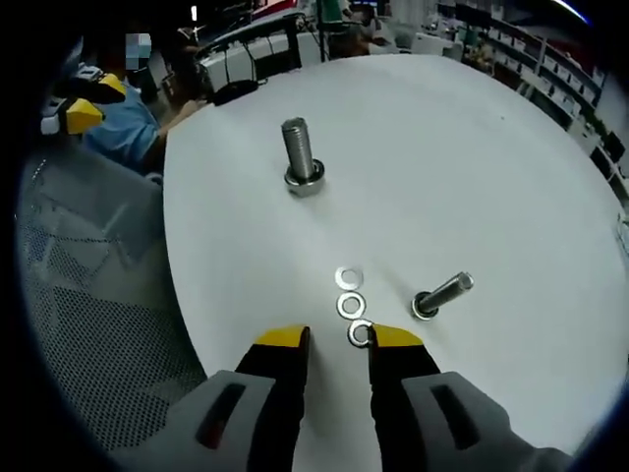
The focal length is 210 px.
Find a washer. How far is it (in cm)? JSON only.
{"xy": [350, 295], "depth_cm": 13.6}
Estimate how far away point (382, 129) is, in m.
0.233
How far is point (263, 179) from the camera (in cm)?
20.1
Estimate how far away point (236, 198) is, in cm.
19.1
